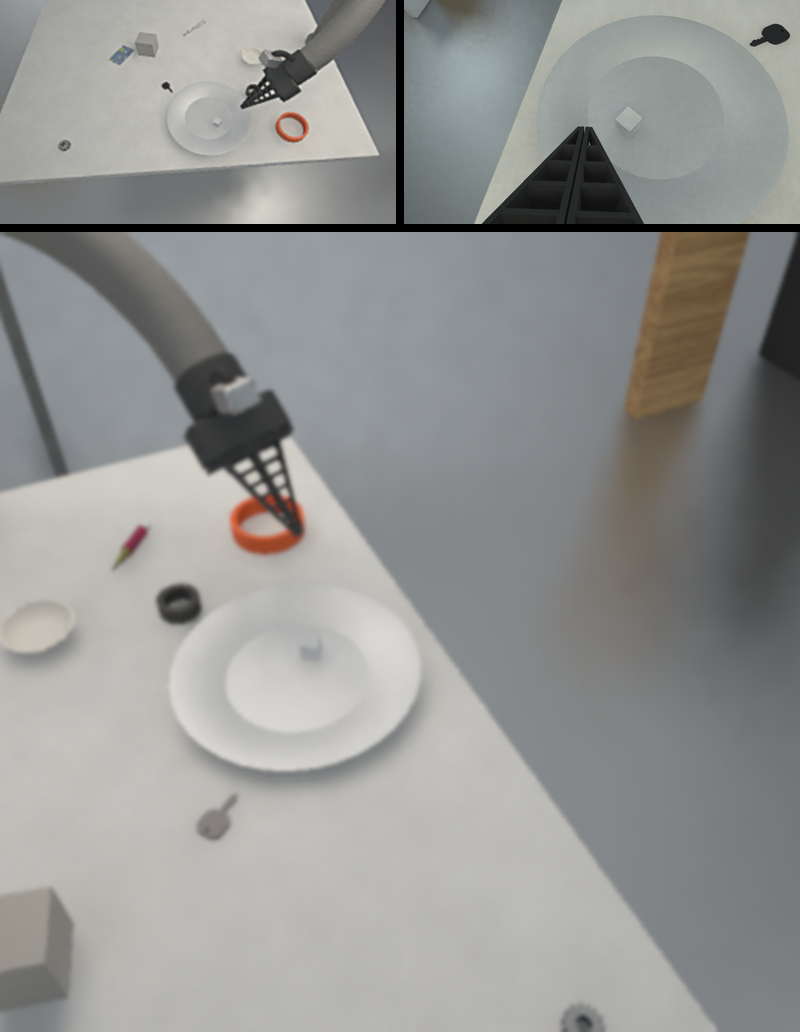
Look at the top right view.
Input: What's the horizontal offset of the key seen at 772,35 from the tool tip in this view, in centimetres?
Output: About 21.6 centimetres right.
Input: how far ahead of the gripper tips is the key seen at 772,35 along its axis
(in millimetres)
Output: The key seen at 772,35 is 191 millimetres ahead.
